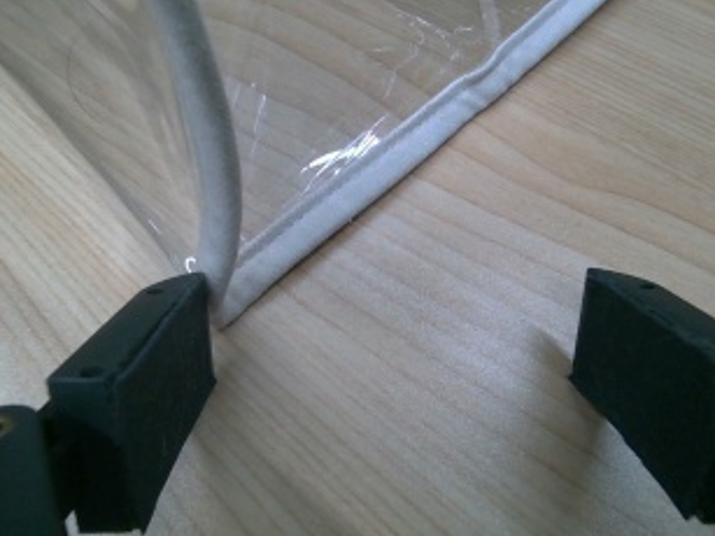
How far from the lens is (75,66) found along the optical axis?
0.148m

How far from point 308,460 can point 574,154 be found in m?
0.103

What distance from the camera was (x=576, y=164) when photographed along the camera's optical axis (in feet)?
0.443

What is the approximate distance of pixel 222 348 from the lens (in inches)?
4.26

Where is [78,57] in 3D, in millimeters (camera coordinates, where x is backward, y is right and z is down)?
(-150, -84, -63)

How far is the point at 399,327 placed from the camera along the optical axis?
111 millimetres

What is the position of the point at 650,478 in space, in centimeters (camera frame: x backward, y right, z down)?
(-9.8, 5.7, 4.1)

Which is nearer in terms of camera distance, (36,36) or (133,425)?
(133,425)

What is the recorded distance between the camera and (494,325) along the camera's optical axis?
0.112 metres

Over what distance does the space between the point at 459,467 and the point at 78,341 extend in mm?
83

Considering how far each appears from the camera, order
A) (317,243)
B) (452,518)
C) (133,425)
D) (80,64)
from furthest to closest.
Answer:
(80,64), (317,243), (452,518), (133,425)

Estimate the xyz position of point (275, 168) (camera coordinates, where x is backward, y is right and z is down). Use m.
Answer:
(-0.131, -0.021, -0.026)

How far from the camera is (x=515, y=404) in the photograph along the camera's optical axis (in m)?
0.104

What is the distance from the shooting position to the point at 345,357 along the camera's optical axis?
0.108 m

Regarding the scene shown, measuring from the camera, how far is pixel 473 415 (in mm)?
103

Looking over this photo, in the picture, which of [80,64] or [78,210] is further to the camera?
[80,64]

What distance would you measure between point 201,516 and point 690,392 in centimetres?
8.2

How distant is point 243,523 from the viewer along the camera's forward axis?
0.303 feet

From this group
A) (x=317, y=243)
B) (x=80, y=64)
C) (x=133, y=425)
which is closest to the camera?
(x=133, y=425)

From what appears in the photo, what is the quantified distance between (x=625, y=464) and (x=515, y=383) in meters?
0.025

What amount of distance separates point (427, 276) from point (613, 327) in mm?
44

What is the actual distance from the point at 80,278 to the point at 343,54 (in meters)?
0.097

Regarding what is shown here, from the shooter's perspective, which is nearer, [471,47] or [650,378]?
[650,378]
